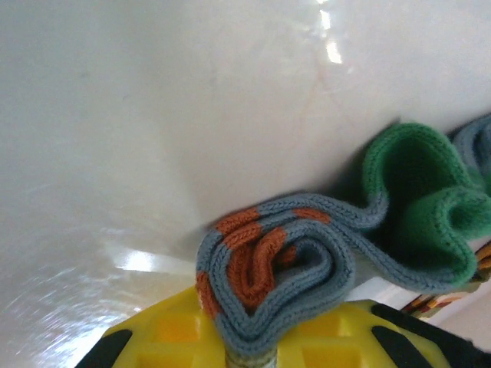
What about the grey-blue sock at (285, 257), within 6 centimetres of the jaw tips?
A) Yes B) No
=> A
